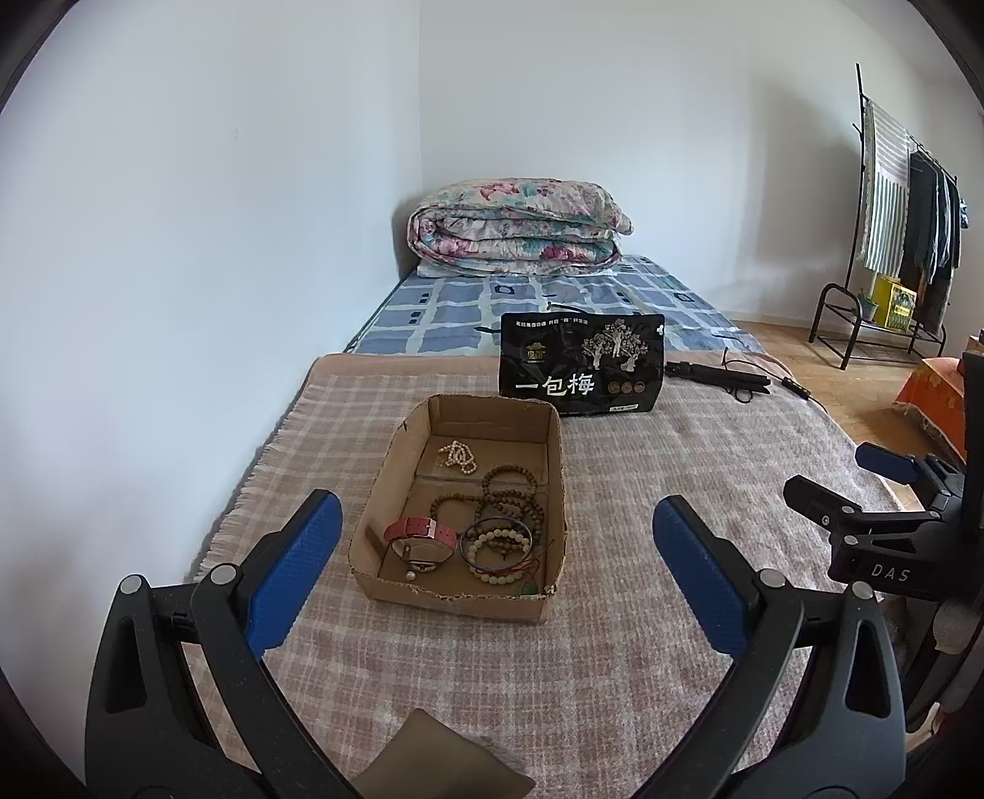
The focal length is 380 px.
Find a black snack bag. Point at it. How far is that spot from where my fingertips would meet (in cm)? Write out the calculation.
Where the fingertips would meet: at (492, 486), depth ≈ 13.1 cm
Black snack bag: at (579, 362), depth ≈ 51.1 cm
Ahead = object depth − fingertip depth = 51.1 − 13.1 = 38.0 cm
Right of the fingertips ≈ 11.7 cm
Down from the fingertips ≈ -7.0 cm
Distance = √(ahead² + right² + down²) = √(38.0² + 11.7² + (-7.0)²) = 40.4 cm
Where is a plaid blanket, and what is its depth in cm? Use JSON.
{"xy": [592, 694], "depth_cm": 21.9}
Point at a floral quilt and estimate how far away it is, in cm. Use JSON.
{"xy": [517, 225], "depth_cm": 115.5}
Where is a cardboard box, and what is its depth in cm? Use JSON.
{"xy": [503, 431], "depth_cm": 48.2}
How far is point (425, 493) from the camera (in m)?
0.412
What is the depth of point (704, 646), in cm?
23.7
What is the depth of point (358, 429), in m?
0.511
